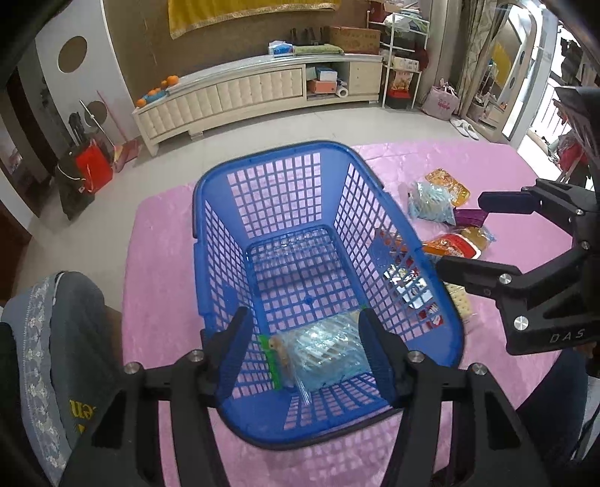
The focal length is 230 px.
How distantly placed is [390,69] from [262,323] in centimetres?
180.3

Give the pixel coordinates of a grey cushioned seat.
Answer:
(63, 337)

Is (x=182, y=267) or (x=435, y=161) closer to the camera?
(x=182, y=267)

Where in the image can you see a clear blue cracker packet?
(326, 352)

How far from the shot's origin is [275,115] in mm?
1364

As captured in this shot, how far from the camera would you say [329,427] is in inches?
4.19

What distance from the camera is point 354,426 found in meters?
0.11

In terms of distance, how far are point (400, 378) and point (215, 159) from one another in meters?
1.33

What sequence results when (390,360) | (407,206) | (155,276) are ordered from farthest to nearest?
(407,206) > (155,276) > (390,360)

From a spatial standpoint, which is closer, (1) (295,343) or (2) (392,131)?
(1) (295,343)

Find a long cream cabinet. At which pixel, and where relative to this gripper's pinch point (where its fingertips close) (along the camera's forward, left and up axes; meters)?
(240,89), offset (0.988, 0.391, 1.030)

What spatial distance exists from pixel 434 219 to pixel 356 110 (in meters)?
1.43

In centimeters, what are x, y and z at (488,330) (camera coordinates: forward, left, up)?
(23.7, -26.6, -11.3)

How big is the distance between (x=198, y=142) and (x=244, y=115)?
0.35 m

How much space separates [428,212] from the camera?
1.087ft

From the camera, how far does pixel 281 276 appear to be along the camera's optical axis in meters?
0.30

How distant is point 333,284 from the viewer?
0.962ft

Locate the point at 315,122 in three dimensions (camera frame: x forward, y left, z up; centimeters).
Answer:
(129.8, -7.2, 82.2)

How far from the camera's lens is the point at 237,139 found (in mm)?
1235

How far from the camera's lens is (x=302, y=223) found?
0.33 metres

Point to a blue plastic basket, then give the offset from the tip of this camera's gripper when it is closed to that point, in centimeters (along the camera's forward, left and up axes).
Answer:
(210,239), offset (7.1, 8.7, 4.6)
